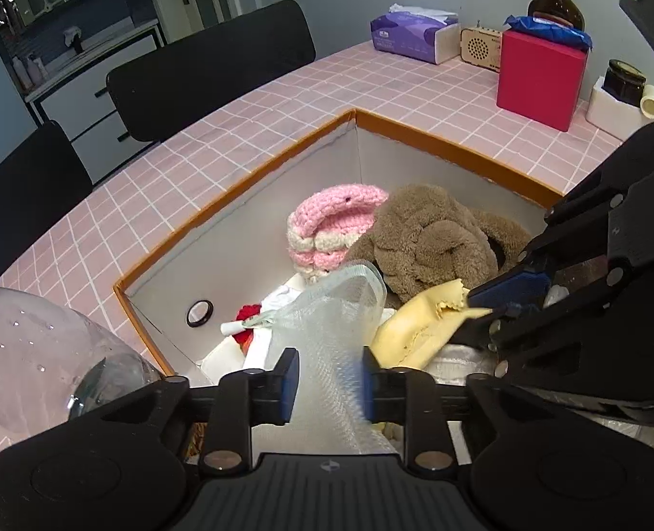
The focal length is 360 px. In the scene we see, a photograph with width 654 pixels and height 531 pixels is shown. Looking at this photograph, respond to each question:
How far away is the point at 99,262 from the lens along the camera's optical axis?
13.82 inches

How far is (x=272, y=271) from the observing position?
27.2cm

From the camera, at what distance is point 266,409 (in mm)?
91

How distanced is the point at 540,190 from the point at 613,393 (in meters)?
0.15

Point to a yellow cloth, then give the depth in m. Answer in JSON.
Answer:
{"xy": [418, 324], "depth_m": 0.188}

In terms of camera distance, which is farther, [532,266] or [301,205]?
[301,205]

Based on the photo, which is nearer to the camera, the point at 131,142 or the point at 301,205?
the point at 301,205

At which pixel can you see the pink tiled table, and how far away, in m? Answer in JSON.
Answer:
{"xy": [250, 127], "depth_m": 0.473}

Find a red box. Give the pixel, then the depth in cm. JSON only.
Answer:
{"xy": [539, 76], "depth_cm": 36.1}

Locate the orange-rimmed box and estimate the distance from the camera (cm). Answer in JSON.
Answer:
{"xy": [443, 148], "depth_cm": 21.7}

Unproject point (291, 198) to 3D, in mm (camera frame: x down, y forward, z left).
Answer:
(-46, 247, 25)

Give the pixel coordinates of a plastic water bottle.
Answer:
[39, 347]

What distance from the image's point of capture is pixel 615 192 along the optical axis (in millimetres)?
107

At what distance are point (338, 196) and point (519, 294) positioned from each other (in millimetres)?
128

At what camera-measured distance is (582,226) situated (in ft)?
0.39

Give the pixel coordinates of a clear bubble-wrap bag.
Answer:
(333,329)

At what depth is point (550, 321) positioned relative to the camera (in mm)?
101

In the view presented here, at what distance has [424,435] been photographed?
6.5cm

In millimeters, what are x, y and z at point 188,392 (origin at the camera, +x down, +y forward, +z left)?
(33, 86, 36)

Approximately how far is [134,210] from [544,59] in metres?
0.55

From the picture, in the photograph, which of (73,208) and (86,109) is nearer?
(73,208)

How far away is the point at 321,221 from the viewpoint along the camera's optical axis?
9.21 inches

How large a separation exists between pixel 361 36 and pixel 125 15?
1.77 meters
